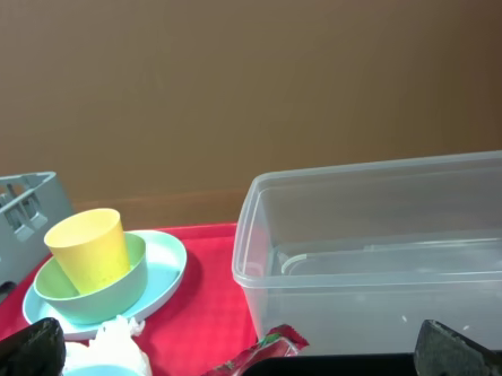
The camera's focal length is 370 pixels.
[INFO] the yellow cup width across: 6.7 cm
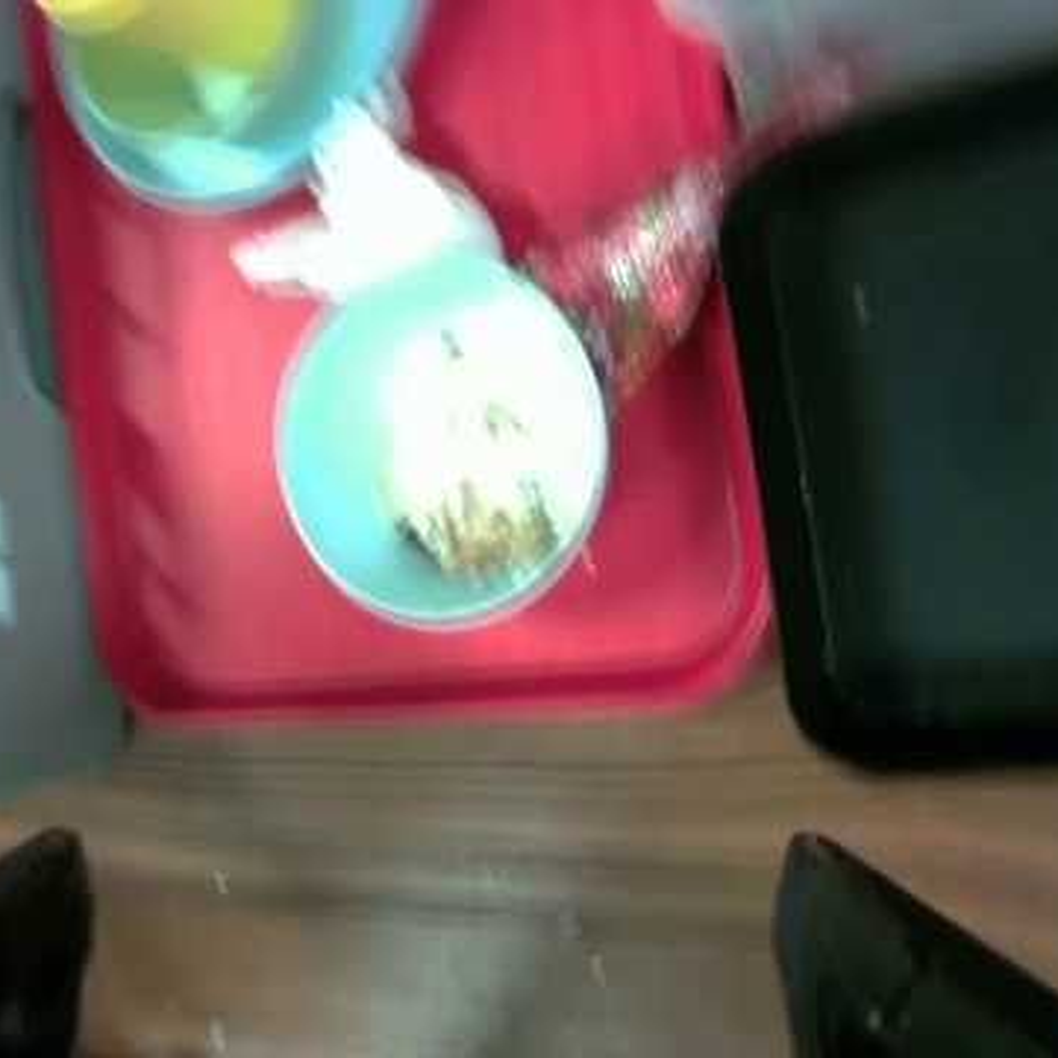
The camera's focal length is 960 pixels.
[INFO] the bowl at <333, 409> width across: 11.6 cm
